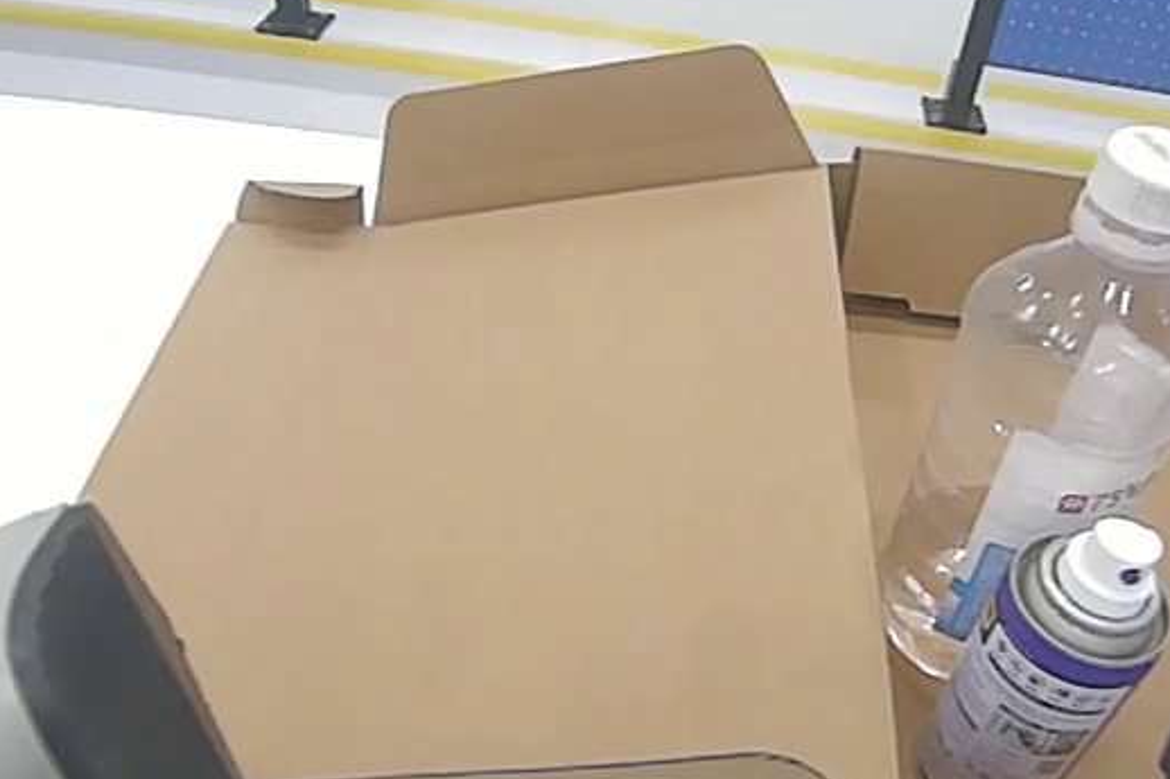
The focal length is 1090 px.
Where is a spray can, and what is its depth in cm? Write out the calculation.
Position in the image: (1076, 624)
Edge pixels: (978, 632), (1117, 708)
Span in pixels = √((1117 − 978)² + (708 − 632)²) = 158 px
True span ≈ 3.9 cm
Depth = focal length × true span ÷ span in pixels = 1090 × 3.9 ÷ 158 = 26.9 cm
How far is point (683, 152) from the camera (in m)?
0.463
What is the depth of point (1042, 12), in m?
2.226
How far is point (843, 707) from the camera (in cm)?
28.1
